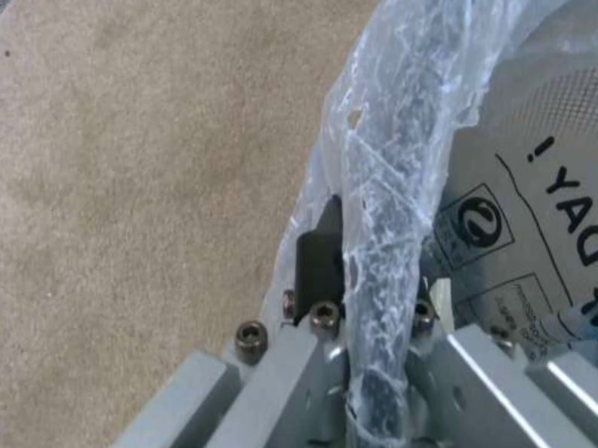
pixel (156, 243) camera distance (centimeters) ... 40
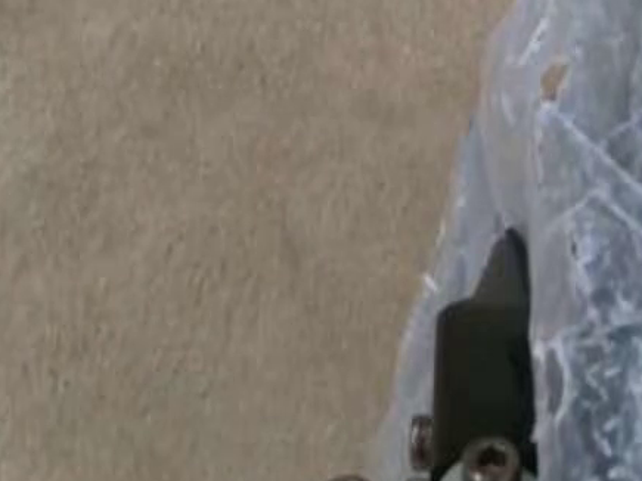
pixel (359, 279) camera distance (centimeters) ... 45
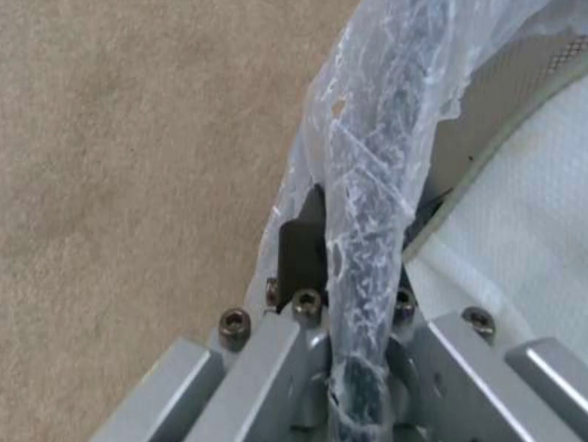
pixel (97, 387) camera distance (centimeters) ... 36
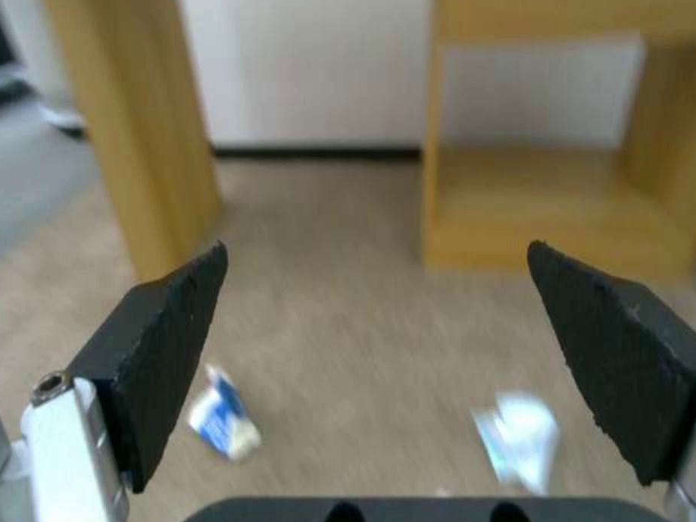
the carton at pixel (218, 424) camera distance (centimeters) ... 61
